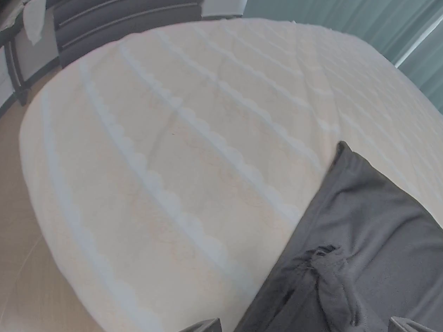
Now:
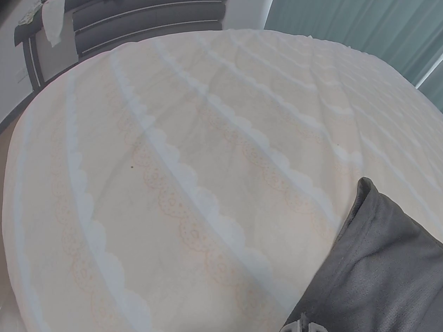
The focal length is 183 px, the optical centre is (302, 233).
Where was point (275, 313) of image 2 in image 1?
[286, 224]
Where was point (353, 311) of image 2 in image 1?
[337, 224]
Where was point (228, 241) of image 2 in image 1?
[252, 180]
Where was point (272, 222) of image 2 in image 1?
[279, 169]
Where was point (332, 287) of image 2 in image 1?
[322, 208]
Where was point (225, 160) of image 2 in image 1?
[242, 129]
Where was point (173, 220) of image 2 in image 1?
[213, 167]
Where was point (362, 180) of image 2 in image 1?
[339, 142]
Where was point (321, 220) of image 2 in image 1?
[311, 169]
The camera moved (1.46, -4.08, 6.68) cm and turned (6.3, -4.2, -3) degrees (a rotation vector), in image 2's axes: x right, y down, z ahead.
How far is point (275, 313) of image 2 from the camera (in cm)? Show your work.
Same point in image 1: (286, 224)
Lens distortion: too large to triangulate
Depth ≈ 11.0 cm
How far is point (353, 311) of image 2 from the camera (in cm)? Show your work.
Same point in image 1: (337, 224)
Lens distortion: too large to triangulate
Depth ≈ 12.1 cm
